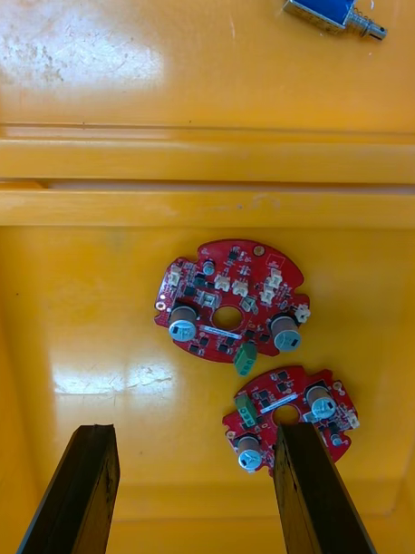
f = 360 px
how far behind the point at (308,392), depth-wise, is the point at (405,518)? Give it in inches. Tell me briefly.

2.1 inches more distance.

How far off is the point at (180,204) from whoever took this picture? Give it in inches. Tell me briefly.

It's roughly 5.6 inches from the lens.

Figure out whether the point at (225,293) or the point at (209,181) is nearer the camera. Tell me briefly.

That's the point at (209,181).

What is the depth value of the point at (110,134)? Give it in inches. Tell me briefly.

It's roughly 7.3 inches from the lens.

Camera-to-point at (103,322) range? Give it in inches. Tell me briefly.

Roughly 9.1 inches.

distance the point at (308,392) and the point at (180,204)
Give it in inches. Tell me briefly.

approx 6.8 inches

